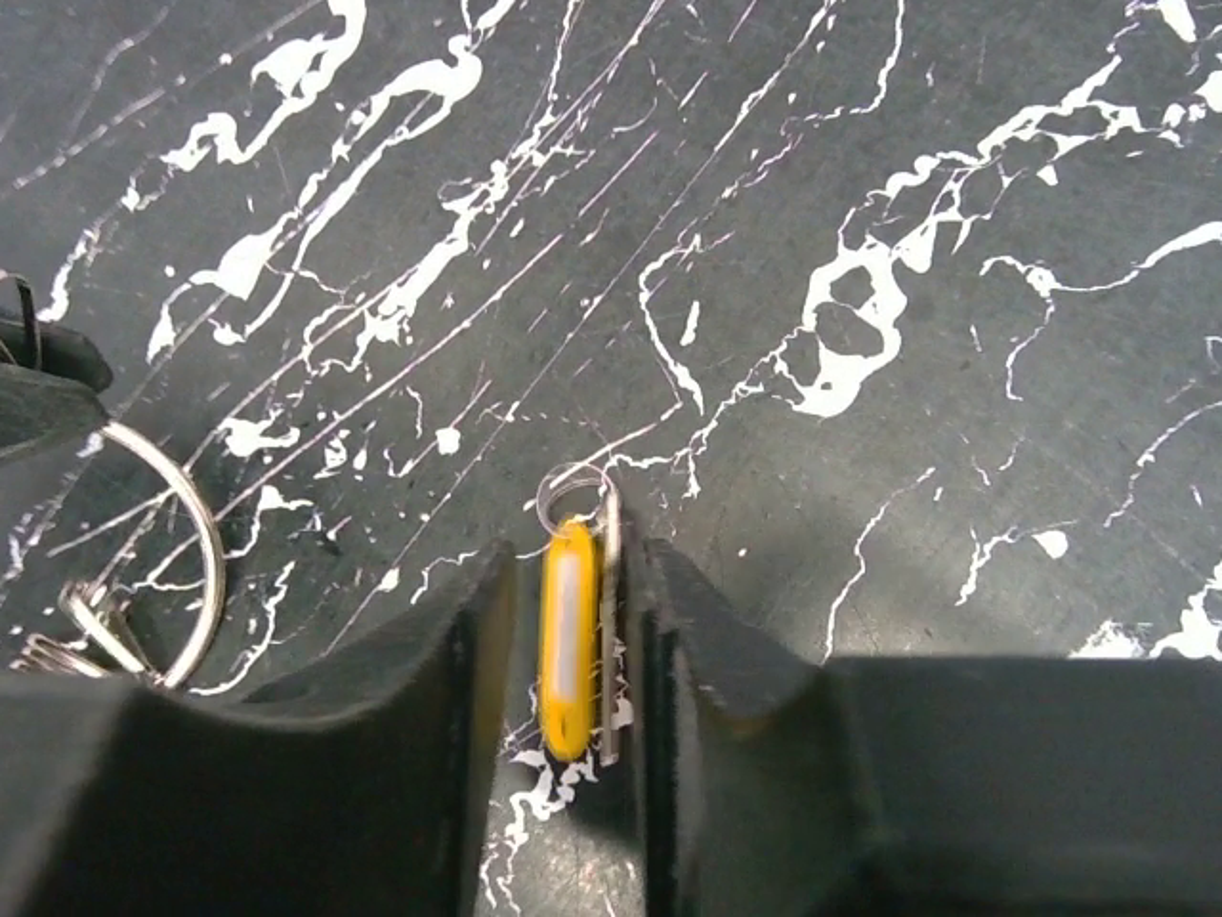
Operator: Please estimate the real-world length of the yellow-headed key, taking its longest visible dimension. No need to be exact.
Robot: about 2 inches
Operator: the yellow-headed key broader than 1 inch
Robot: nope
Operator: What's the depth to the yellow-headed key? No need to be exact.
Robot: about 6 inches
